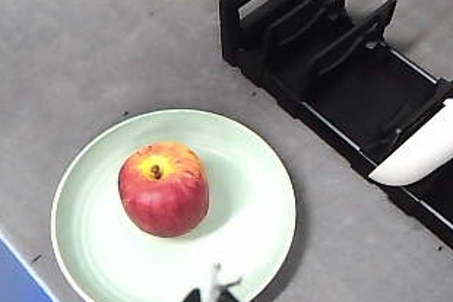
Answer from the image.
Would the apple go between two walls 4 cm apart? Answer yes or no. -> no
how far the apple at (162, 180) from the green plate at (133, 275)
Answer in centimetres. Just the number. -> 8.6
